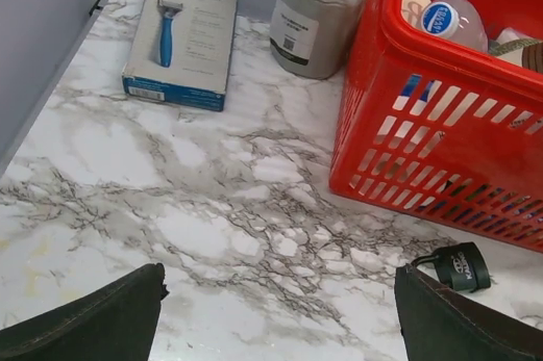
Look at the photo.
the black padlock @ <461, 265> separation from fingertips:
35.6 centimetres
